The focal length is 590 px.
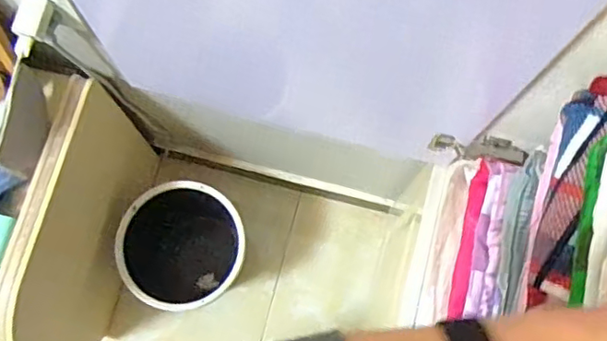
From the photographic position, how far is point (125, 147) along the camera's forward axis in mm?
1091

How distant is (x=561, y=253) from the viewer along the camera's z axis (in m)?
0.518

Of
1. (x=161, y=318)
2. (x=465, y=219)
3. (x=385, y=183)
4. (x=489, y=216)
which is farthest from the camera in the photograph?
(x=385, y=183)

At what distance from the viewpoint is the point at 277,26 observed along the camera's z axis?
1201 millimetres

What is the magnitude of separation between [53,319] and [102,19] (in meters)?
0.516

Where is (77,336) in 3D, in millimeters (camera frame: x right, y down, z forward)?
(-449, 330, 1176)

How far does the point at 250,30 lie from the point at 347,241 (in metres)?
0.581

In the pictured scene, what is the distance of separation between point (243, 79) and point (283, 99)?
10.6 centimetres

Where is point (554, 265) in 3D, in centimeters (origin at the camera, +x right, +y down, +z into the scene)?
(21.9, 8.3, 51.8)

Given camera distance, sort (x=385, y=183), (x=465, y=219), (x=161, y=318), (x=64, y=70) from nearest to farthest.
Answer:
(x=465, y=219)
(x=64, y=70)
(x=161, y=318)
(x=385, y=183)

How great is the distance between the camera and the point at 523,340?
0.303 metres

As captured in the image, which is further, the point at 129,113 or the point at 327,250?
the point at 327,250

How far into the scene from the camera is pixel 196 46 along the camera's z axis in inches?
43.81

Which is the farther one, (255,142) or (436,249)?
(255,142)

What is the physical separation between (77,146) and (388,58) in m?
0.674

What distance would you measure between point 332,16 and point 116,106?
1.581ft

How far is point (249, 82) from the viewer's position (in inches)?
47.88

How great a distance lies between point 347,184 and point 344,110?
17.9cm

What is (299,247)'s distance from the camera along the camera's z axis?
141.3cm

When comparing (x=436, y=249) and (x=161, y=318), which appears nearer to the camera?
(x=436, y=249)

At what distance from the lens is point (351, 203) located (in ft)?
4.583

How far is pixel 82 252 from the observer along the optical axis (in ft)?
3.405

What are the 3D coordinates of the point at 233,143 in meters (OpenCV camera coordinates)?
(-0.148, -0.058, 1.261)
